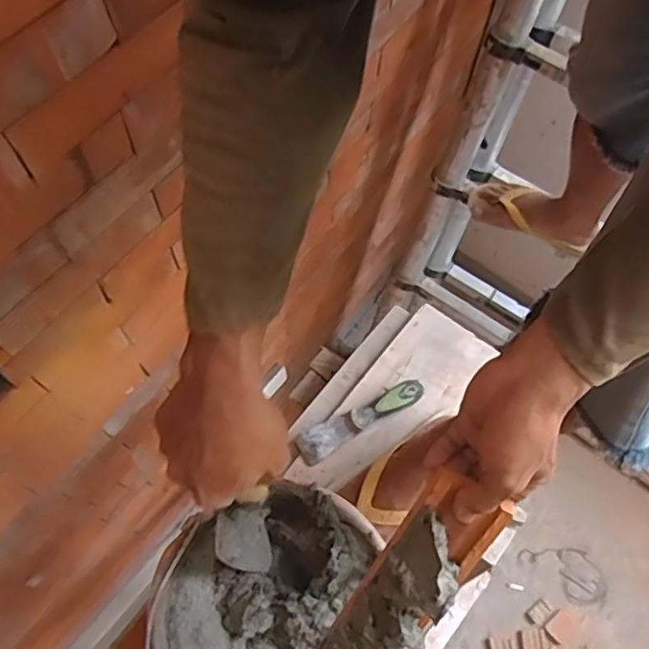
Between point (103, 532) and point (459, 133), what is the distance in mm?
1058

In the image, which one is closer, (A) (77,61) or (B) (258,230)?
(B) (258,230)

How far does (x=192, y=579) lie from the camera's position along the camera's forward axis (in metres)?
0.640

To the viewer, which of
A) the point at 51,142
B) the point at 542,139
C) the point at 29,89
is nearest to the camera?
the point at 29,89

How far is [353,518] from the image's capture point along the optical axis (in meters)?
0.661

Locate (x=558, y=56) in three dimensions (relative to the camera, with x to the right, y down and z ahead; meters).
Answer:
(0.395, -0.452, 1.058)

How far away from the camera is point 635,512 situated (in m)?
1.822

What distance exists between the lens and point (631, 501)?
6.014 feet

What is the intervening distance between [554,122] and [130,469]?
1.177m

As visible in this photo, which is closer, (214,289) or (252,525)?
(214,289)

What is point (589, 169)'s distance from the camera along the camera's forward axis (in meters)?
1.047

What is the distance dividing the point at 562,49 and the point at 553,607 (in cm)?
138.9

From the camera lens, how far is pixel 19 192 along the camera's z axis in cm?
55.0

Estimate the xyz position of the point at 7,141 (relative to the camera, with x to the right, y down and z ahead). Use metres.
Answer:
(-0.260, -0.150, 0.508)

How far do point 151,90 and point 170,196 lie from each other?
15.1 centimetres

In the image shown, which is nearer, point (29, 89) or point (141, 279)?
point (29, 89)

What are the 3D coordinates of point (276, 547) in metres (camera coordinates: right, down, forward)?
(-0.052, 0.242, 0.680)

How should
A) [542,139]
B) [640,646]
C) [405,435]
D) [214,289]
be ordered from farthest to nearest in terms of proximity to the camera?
[640,646], [542,139], [405,435], [214,289]

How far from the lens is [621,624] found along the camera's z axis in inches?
66.42

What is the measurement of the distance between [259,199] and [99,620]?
1139mm

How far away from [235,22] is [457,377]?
2.102 ft

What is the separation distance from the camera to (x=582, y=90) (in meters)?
0.790

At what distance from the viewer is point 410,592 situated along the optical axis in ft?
1.539
